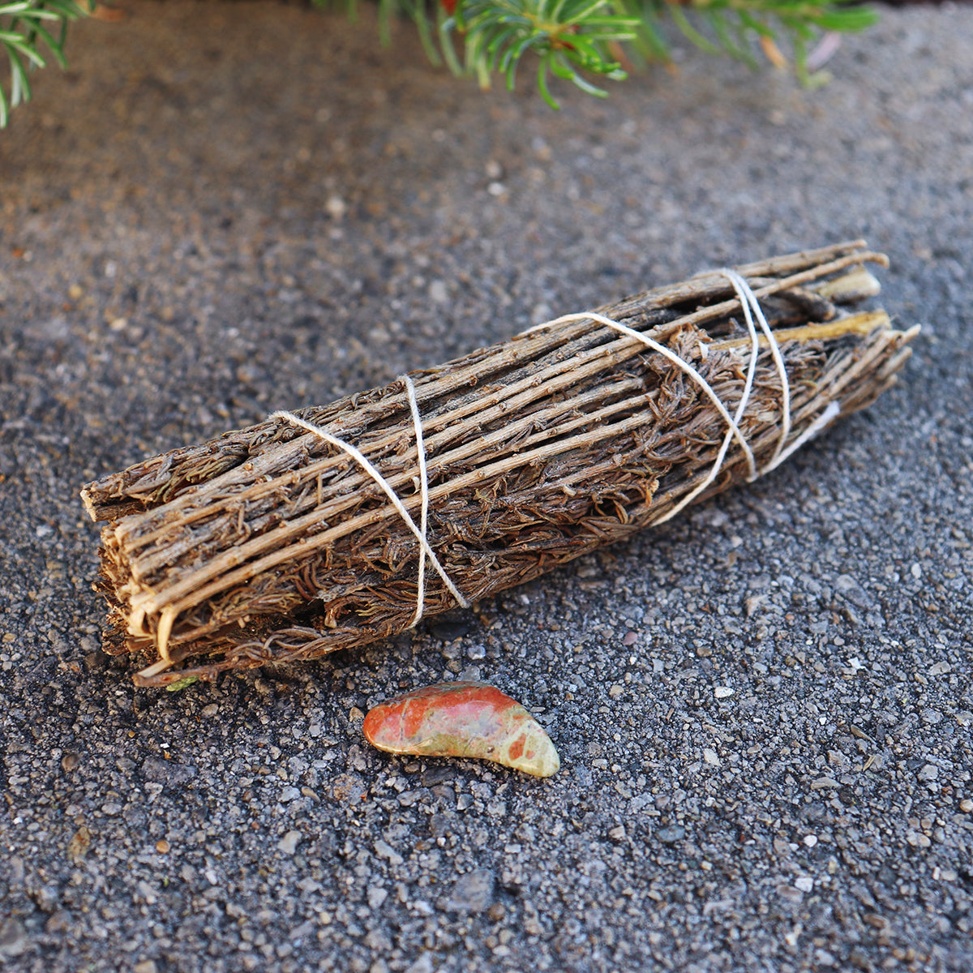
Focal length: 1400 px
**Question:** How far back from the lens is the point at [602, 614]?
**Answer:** 21.4 cm

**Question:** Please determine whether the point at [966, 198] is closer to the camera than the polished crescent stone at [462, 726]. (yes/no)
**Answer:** No

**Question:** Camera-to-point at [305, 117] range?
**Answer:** 28.5 cm

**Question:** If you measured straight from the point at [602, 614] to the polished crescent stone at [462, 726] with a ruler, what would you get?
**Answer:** 3.2 cm

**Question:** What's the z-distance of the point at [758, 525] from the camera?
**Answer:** 22.6 cm

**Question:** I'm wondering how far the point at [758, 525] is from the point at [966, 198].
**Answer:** 9.9 cm

